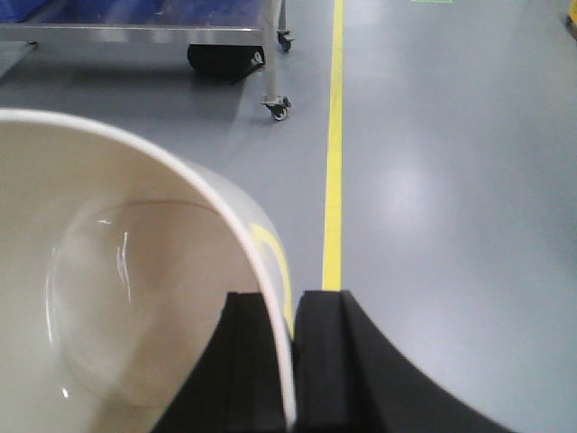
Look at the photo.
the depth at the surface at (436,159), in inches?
66.0 inches.
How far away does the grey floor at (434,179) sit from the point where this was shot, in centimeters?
159.1 centimeters.
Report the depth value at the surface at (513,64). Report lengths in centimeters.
221.3 centimeters.
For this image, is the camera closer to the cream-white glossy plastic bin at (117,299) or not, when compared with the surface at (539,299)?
Yes.
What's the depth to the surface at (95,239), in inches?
7.1 inches.
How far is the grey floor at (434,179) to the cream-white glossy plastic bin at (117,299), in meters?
1.521 meters.
